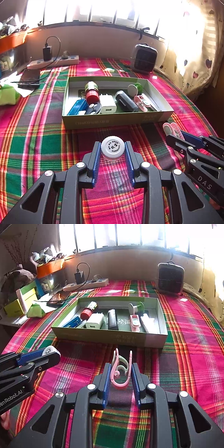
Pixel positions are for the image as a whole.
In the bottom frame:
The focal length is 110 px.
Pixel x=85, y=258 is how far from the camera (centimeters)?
53.8cm
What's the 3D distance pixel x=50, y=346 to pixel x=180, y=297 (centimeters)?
47.1cm
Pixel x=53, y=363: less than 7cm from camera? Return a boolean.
false
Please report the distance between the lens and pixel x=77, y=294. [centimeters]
43.8cm
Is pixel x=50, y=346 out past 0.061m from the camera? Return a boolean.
true
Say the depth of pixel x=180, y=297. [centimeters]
35.6cm
